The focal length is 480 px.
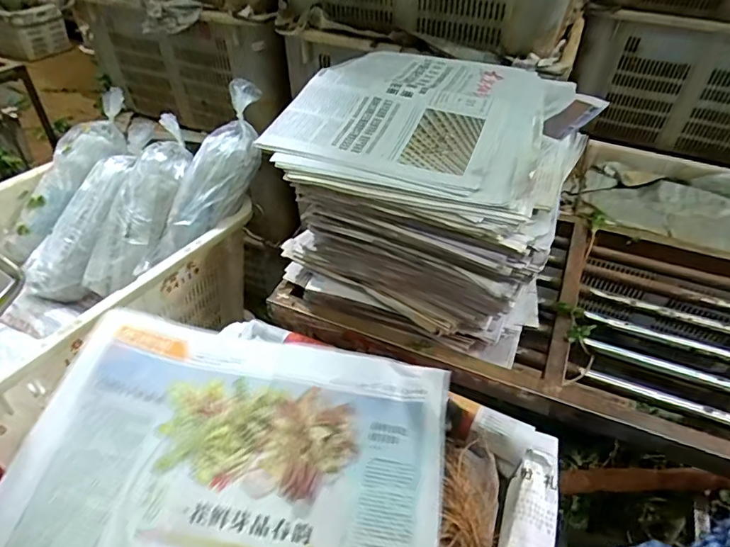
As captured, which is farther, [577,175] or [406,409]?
[577,175]

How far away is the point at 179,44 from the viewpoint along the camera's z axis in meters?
1.24

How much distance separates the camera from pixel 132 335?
523 millimetres

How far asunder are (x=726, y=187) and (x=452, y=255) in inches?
48.11

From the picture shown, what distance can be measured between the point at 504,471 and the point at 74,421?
45.2 centimetres

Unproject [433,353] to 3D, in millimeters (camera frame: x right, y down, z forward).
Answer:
(95, 111, 664)

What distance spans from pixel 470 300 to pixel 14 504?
0.51 metres

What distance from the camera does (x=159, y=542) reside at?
16.68 inches

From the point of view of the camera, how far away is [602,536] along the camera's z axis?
109.4 cm

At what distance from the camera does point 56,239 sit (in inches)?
37.67

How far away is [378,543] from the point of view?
1.432 ft

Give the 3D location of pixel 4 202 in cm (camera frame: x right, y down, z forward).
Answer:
(-76.3, -15.1, 101.4)

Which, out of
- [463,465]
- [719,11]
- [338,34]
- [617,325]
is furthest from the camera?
[719,11]

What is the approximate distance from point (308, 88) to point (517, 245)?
1.208 ft

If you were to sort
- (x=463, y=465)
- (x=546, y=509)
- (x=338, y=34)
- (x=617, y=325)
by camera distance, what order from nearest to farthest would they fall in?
1. (x=546, y=509)
2. (x=463, y=465)
3. (x=617, y=325)
4. (x=338, y=34)

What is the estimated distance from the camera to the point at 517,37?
0.95 m

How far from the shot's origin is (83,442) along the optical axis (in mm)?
452

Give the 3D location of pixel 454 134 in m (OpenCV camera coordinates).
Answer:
(0.111, -0.173, 0.593)

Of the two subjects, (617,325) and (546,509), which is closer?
(546,509)

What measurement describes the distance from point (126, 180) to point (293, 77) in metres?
0.48

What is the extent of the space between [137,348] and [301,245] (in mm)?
270

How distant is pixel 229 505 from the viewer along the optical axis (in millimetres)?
442

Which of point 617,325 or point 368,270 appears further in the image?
point 617,325
